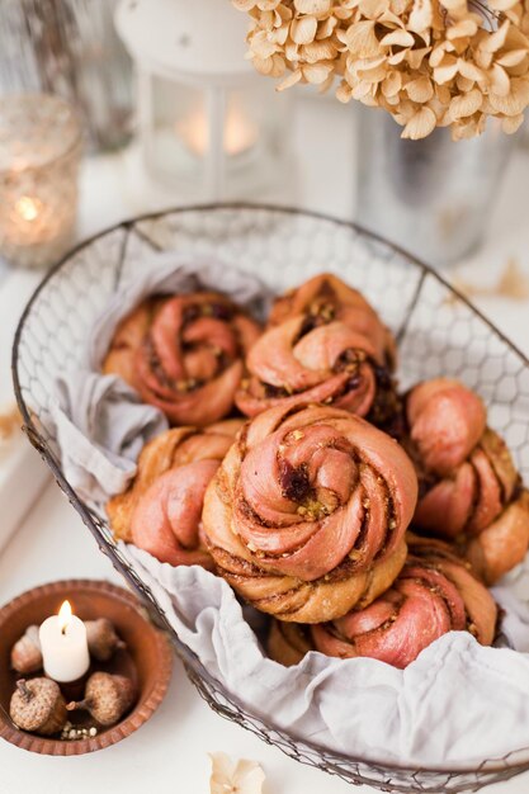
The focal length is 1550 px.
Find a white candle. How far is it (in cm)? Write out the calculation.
Pixel: (65, 646)
Edges: (62, 604), (67, 681)
Size in pixels = sqrt((67 - 62)^2 + (681 - 604)^2) = 77 px
True size: about 3.7 cm
Depth = focal length * true size / size in pixels = 1550 * 3.7 / 77 = 74.5 cm
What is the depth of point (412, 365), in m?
0.930
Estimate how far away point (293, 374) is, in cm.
78.2
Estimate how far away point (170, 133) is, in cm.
99.1
